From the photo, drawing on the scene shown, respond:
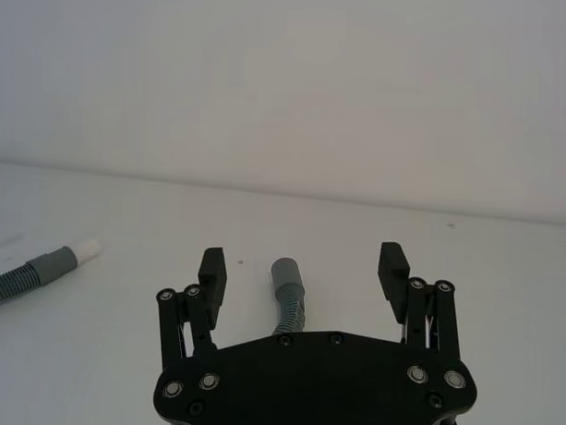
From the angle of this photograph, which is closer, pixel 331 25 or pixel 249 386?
pixel 249 386

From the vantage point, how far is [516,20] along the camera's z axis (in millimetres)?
342

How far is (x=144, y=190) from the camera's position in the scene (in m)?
0.497

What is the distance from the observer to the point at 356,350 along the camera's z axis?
11.0 cm

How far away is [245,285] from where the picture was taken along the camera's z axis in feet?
1.177

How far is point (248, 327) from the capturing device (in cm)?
31.7

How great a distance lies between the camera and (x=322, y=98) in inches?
16.79

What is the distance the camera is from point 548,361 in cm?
29.5

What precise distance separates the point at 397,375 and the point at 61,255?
35.5 cm

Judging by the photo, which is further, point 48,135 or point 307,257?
point 48,135

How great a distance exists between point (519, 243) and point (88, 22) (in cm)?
58.3

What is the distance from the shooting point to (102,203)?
1.536 feet

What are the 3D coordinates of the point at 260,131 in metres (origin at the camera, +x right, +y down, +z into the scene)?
(-0.028, -0.104, 0.467)

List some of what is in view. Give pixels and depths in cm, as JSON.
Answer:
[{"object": "bent tube", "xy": [289, 288], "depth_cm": 31.9}]

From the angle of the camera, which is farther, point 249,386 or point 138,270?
point 138,270

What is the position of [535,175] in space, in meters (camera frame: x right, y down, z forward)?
(0.306, -0.045, 0.430)

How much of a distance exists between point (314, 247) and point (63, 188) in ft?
1.163

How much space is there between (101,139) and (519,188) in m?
0.567
